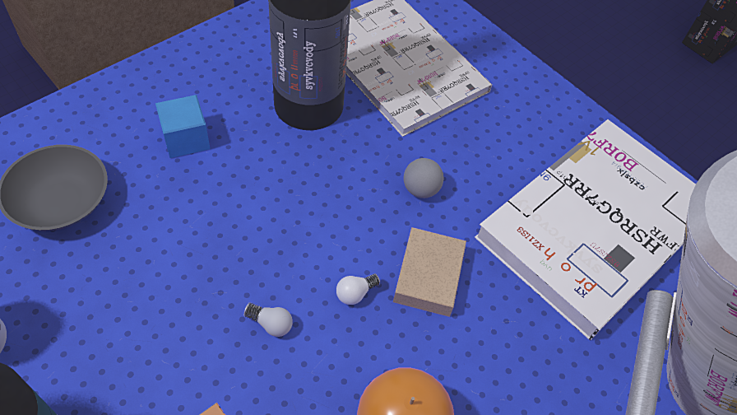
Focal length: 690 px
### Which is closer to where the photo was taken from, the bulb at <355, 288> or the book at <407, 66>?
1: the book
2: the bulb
2

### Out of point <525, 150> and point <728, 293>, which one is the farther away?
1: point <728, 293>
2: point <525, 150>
2

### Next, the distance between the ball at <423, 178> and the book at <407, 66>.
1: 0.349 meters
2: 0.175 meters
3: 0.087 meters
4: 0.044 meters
2

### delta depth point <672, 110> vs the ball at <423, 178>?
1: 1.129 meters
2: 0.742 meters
1

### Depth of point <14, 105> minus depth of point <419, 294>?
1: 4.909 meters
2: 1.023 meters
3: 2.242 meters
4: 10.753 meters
2

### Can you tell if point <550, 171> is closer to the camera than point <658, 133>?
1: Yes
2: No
1

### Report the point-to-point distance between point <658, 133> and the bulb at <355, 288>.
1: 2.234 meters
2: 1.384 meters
2

